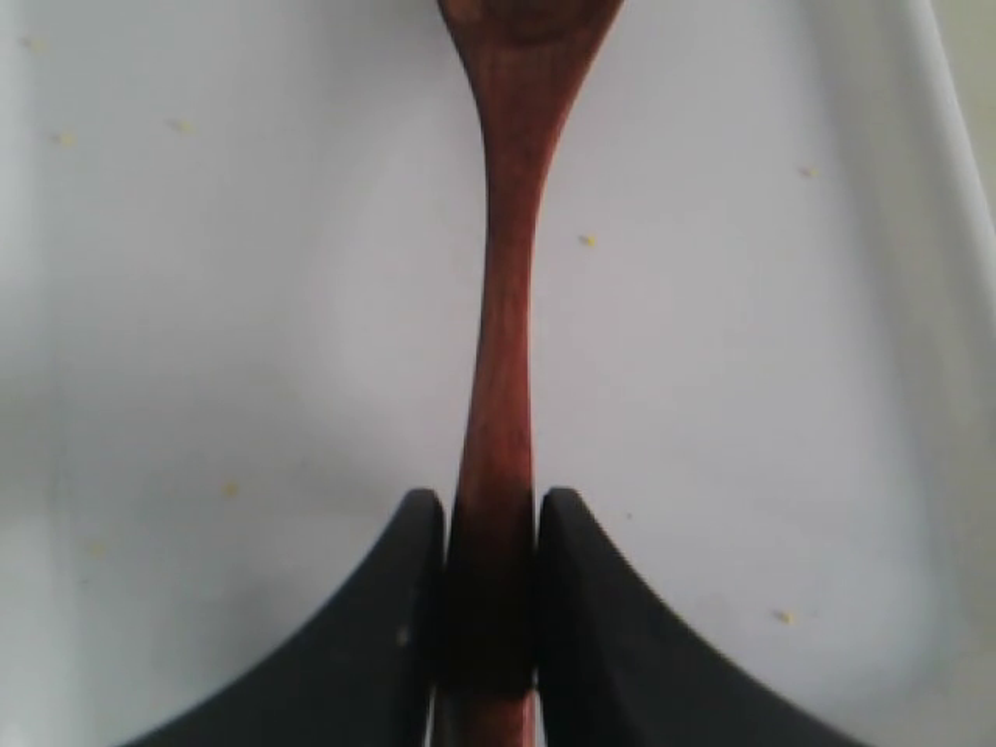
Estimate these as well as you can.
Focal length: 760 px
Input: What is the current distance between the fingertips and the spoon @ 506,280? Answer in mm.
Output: ~42 millimetres
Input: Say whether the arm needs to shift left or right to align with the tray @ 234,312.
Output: left
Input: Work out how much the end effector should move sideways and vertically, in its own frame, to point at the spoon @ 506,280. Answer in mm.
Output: 3 millimetres right / 38 millimetres up
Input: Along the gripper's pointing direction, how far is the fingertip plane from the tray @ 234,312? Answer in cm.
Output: ~4 centimetres
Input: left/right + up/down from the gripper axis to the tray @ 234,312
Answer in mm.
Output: 49 millimetres left / 26 millimetres up
